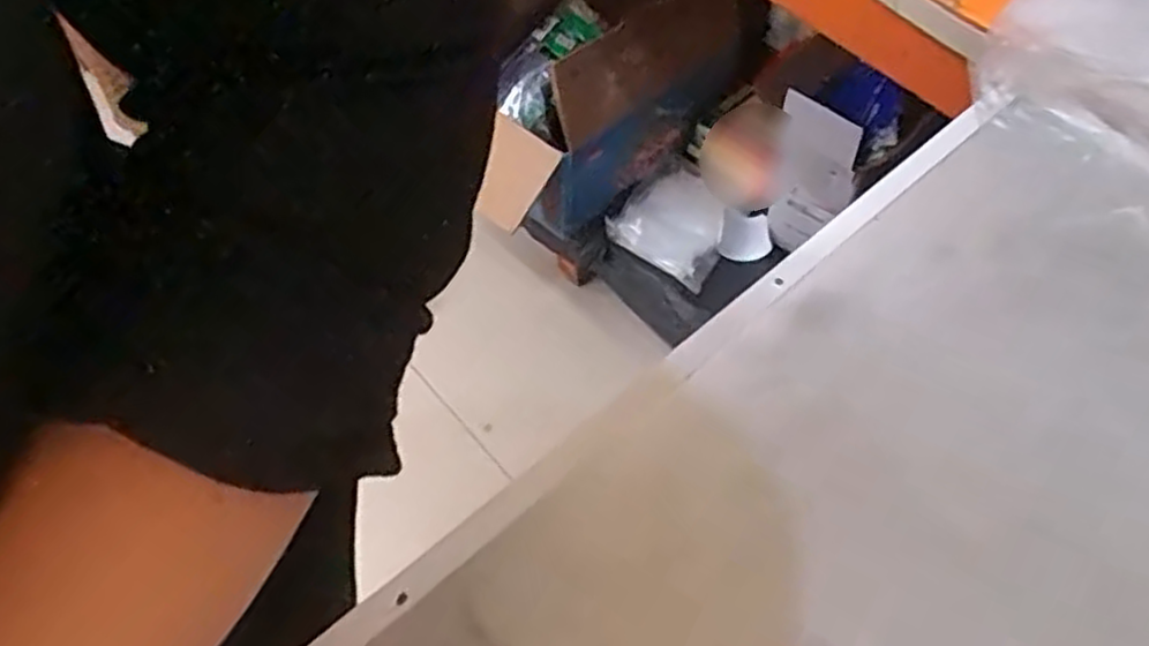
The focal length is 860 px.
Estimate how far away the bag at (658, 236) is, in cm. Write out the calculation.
Edge pixels: (606, 219), (705, 280)
True span ≈ 16.4 cm
Span in pixels = √((705 - 606)² + (280 - 219)²) = 116 px
Distance = focal length · true span / span in pixels = 860 · 16.4 / 116 = 121.6 cm
